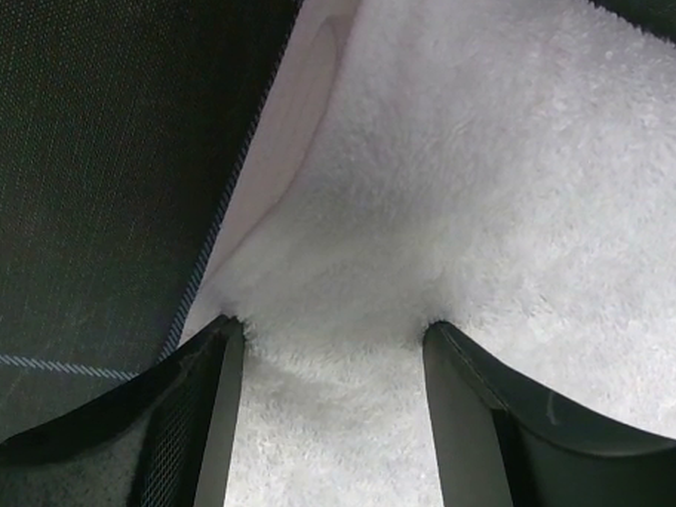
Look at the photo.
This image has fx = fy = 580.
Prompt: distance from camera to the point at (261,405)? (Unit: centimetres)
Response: The point at (261,405) sits about 15.7cm away.

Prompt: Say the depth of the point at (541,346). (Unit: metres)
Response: Roughly 0.160m.

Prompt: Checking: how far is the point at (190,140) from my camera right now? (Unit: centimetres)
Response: About 12.8cm from the camera.

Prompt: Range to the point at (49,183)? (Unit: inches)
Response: I'd say 4.9in.

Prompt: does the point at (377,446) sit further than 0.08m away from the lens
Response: Yes.

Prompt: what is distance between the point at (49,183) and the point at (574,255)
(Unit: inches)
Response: About 4.9in apart.

